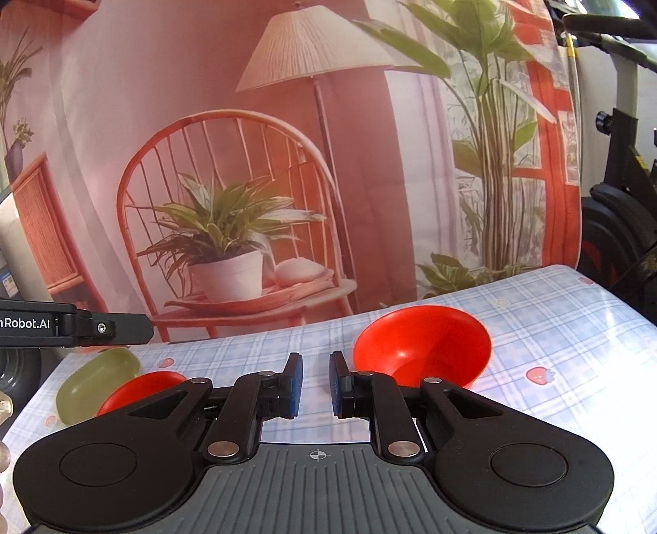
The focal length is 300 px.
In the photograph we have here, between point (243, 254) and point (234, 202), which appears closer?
point (234, 202)

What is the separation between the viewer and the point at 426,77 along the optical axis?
1.229 ft

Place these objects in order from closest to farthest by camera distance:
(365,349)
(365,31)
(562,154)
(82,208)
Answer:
(365,349), (365,31), (562,154), (82,208)

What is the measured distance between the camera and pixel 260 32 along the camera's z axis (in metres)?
0.342

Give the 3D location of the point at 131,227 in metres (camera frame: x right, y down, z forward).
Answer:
(-0.340, -0.111, 0.495)

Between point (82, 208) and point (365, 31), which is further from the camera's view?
point (82, 208)

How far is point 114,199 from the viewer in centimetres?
46.8

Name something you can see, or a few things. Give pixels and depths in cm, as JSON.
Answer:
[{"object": "larger red bowl", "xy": [139, 388], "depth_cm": 27.0}, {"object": "small red bowl", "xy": [423, 345], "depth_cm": 28.8}]

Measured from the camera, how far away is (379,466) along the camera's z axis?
5.1 centimetres

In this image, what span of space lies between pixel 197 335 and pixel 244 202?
306 mm

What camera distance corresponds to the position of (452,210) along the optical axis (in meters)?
0.481

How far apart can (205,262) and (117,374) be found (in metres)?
0.250

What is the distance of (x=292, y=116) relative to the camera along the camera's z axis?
413 millimetres

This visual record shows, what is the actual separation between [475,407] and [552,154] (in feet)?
1.946

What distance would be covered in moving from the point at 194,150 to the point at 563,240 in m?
0.714

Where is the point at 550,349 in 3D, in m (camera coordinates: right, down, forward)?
(0.241, 0.064, 0.241)

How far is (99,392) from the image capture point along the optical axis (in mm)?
340

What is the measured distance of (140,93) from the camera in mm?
380
